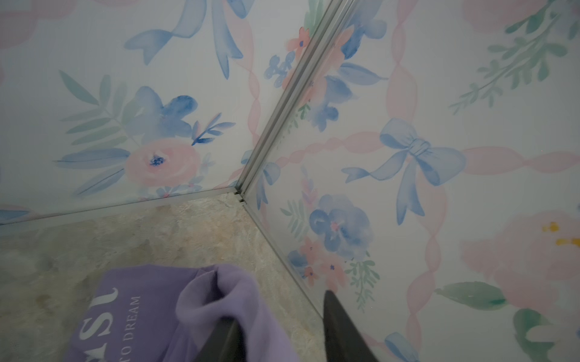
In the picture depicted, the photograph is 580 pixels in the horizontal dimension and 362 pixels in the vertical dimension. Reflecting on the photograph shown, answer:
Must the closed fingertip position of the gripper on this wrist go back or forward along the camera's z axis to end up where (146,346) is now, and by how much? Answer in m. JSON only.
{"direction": "forward", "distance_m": 0.139}

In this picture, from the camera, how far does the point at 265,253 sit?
49.3 centimetres

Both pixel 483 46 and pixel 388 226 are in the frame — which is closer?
pixel 483 46

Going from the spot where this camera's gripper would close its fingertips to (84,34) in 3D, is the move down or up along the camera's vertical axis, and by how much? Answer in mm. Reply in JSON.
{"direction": "up", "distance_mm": 210}

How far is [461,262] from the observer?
34.8cm

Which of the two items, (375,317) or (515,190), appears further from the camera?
(375,317)

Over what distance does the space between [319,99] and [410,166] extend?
239 millimetres

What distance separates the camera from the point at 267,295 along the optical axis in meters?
0.42

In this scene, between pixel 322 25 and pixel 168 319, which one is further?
pixel 322 25

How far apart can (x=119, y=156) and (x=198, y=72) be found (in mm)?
189

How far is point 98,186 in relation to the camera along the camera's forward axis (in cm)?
35.4

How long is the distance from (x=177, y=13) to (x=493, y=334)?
2.167 feet

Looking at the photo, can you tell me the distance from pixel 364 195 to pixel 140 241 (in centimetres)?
44.3

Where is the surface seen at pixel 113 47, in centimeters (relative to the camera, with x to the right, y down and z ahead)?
(-21.4, -16.0, 25.1)

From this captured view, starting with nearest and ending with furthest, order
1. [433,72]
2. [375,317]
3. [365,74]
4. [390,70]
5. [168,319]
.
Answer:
[168,319]
[433,72]
[390,70]
[365,74]
[375,317]

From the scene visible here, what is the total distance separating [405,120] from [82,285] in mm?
571

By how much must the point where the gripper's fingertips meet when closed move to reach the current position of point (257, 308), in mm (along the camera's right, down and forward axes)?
(-13, 5, 4)

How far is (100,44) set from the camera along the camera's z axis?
0.24 metres

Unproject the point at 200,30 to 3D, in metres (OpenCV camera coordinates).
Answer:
(-0.126, -0.213, 0.298)

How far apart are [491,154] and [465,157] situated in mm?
30

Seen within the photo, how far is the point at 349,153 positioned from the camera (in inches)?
17.59

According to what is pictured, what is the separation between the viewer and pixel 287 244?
1.915 ft

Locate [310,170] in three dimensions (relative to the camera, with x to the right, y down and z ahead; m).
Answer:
(0.063, -0.034, 0.510)

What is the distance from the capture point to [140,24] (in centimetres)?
25.3

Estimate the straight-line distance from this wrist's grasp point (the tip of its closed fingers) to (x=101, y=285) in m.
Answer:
0.28

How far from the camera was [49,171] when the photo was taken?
292 mm

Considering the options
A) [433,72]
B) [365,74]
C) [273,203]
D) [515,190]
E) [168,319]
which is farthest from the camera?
[273,203]
